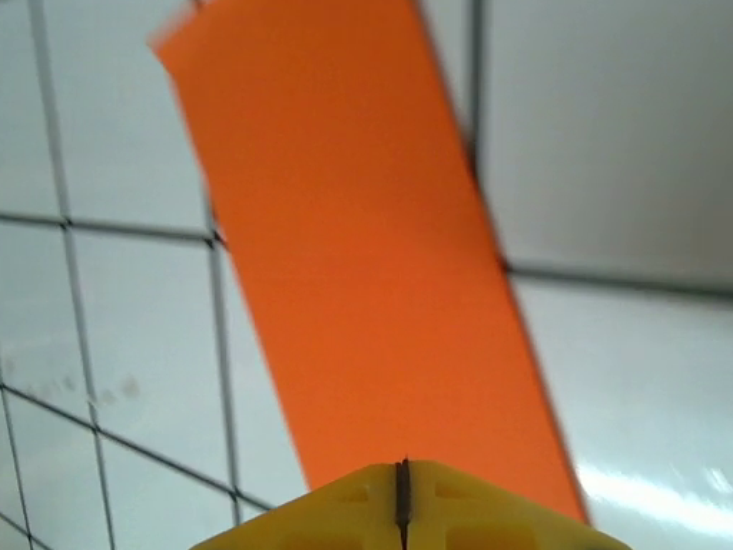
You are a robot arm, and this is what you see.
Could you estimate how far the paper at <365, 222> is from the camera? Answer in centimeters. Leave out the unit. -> 16.0
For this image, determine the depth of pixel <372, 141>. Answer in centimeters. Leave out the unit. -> 15.4
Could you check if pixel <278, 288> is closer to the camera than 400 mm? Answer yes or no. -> yes
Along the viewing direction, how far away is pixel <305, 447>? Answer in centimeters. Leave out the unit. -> 19.3
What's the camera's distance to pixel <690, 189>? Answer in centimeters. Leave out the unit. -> 11.1
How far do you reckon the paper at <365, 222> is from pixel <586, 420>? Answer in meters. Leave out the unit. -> 0.078
